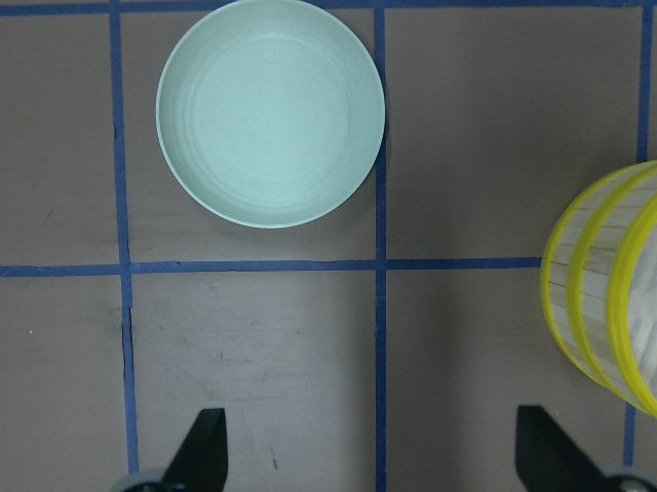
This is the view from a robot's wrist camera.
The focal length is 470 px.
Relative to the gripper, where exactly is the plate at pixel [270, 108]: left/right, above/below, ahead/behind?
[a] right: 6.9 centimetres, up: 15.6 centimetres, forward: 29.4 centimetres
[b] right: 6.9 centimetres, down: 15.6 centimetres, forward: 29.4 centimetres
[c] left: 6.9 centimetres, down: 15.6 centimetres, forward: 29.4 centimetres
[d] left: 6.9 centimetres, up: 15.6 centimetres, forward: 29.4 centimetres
d
